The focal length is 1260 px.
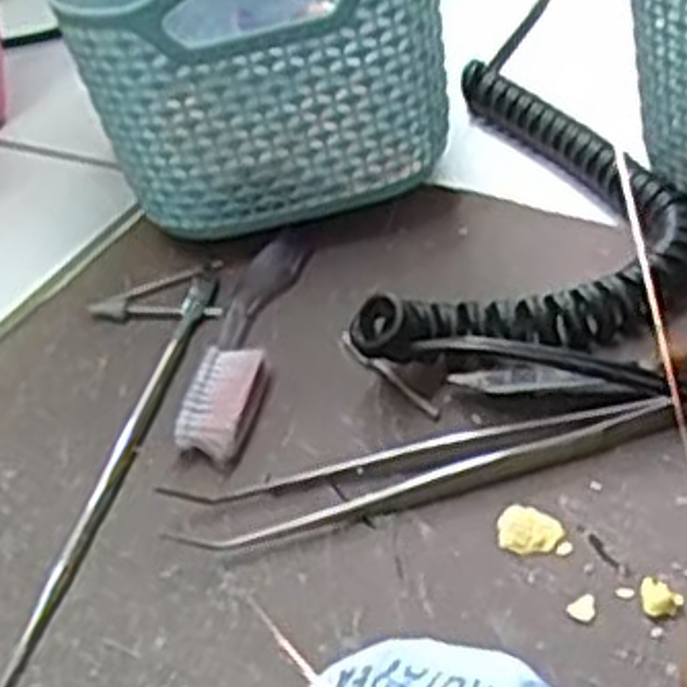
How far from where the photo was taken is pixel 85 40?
0.358 m

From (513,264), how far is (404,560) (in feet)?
0.405

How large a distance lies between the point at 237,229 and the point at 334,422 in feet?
0.270

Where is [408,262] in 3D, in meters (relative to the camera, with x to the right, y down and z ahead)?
(0.021, -0.026, 0.398)

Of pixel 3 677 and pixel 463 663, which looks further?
pixel 3 677

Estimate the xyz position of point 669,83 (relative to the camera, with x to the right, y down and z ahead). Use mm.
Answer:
(97, -77, 367)

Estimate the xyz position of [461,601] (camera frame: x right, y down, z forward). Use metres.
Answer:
(0.027, 0.059, 0.291)

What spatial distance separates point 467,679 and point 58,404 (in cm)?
16.7

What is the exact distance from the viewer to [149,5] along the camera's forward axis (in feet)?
1.125

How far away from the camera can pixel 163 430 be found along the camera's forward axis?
34.1cm

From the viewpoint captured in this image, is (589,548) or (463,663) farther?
(589,548)

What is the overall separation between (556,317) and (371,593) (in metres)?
0.096

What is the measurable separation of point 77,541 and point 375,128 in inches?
5.86

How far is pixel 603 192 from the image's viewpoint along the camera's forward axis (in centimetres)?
40.3

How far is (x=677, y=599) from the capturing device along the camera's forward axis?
11.00 inches

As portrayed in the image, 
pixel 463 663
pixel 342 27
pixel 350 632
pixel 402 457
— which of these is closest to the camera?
pixel 463 663

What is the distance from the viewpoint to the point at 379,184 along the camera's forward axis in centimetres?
38.9

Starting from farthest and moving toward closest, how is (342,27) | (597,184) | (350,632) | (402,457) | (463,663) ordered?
(597,184), (342,27), (402,457), (350,632), (463,663)

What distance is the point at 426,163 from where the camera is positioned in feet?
1.283

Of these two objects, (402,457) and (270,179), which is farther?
(270,179)

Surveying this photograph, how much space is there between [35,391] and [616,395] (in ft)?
0.538

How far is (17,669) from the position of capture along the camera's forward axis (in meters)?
0.292

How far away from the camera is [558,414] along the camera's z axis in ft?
1.060
